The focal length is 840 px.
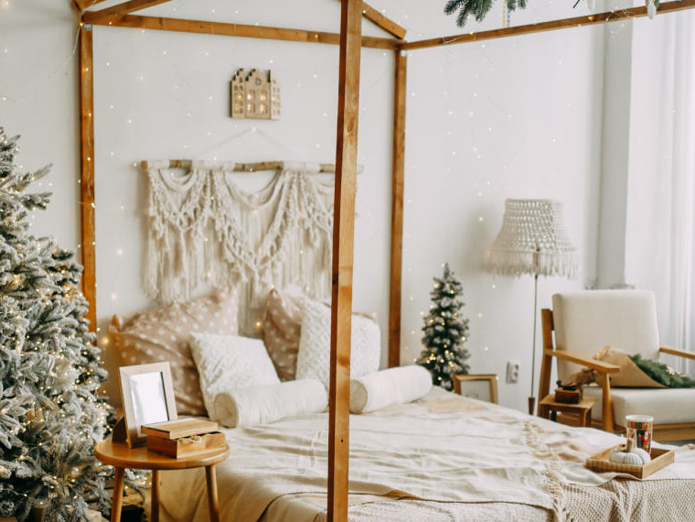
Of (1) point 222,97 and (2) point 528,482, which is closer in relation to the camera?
(2) point 528,482

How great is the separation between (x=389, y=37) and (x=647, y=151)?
6.28 ft

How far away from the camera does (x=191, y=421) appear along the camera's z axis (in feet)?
9.57

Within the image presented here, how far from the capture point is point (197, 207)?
4327mm

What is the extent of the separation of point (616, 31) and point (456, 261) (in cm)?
190

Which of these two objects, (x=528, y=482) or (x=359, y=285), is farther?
(x=359, y=285)

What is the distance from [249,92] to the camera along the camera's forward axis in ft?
14.6

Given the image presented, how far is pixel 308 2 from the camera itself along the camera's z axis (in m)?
4.62

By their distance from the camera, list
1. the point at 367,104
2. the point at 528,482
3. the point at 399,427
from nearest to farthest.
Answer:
the point at 528,482
the point at 399,427
the point at 367,104

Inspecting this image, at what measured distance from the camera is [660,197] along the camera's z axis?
555 centimetres

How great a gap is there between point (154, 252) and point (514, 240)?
2.09m

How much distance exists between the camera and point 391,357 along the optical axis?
5047 mm

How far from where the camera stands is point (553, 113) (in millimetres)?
5538

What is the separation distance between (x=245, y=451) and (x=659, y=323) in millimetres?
3281

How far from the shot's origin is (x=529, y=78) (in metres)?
5.39

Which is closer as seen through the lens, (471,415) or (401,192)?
(471,415)

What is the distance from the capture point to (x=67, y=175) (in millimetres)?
3990

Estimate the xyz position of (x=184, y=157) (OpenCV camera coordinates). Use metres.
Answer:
(-0.84, -0.54, 4.31)

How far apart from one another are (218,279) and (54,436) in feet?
5.15

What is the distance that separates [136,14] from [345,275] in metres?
2.24

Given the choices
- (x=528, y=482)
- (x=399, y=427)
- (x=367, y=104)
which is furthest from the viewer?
(x=367, y=104)

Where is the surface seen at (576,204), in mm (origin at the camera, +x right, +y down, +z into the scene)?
(1506, -372, 5695)

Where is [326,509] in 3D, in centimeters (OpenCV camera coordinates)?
(-7, 80, 274)
